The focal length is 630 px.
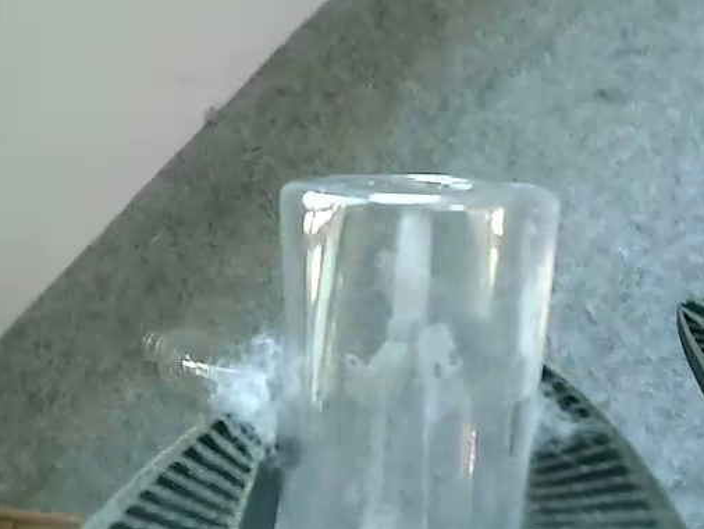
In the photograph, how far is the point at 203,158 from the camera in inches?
17.37

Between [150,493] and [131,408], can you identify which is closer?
[150,493]

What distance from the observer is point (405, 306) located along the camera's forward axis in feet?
0.369

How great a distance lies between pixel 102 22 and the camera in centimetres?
35.6

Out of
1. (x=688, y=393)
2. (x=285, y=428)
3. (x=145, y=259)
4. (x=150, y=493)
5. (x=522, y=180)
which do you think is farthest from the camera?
(x=145, y=259)

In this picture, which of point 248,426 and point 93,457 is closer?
point 248,426

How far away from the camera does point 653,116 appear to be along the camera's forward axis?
0.364 m

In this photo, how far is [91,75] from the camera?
36.9 centimetres

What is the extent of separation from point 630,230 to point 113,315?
0.318 metres

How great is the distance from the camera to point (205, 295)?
15.65 inches

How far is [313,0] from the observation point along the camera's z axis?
1.506 ft

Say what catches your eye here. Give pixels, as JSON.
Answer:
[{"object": "clear bottle", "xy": [419, 290]}]

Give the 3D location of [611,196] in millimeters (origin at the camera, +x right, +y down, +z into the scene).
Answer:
(142, -37, 352)

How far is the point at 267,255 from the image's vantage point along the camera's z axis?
397 mm

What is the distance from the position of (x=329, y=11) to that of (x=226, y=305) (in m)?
0.228

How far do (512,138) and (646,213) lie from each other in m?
0.087

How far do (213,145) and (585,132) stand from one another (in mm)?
243

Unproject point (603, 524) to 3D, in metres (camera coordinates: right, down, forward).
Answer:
(0.035, 0.036, 0.087)
